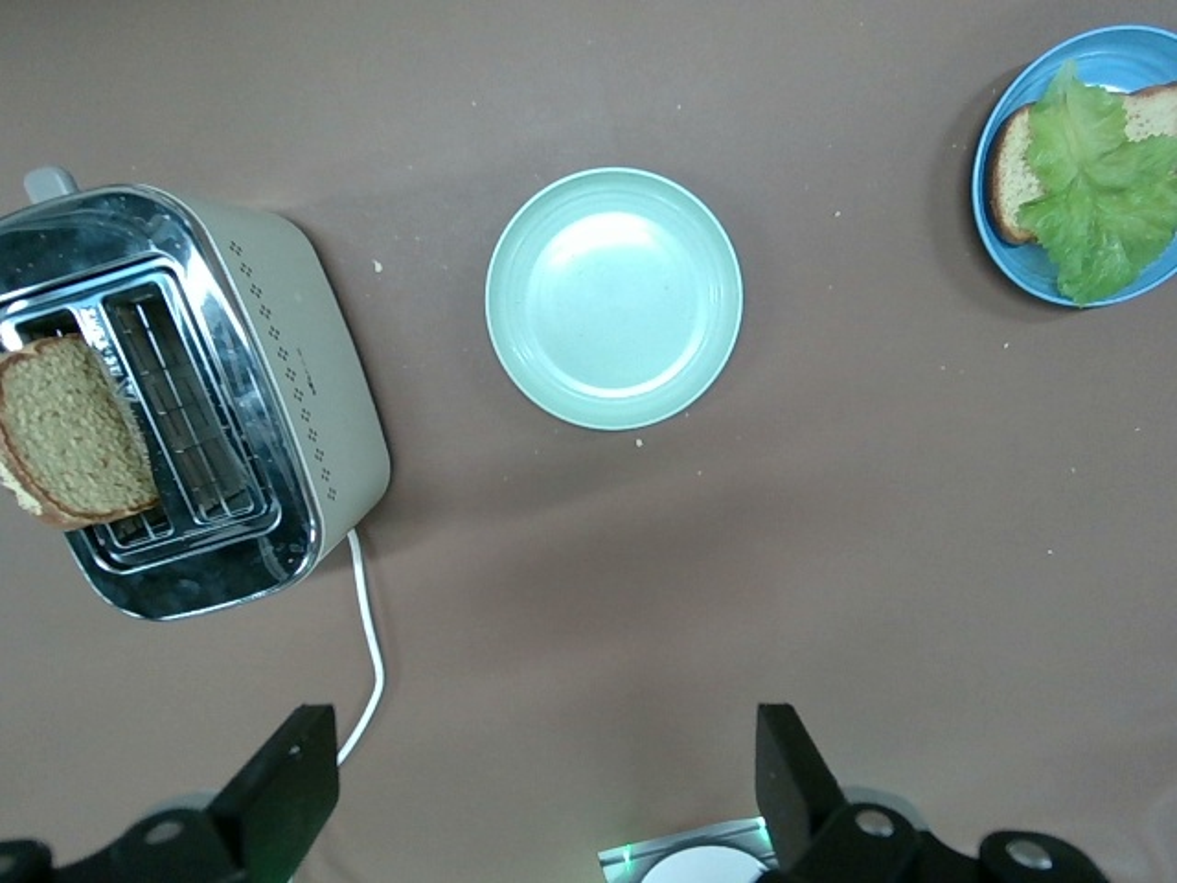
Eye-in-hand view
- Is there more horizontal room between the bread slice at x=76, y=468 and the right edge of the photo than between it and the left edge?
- Yes.
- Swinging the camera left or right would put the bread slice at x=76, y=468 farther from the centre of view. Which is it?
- Right.
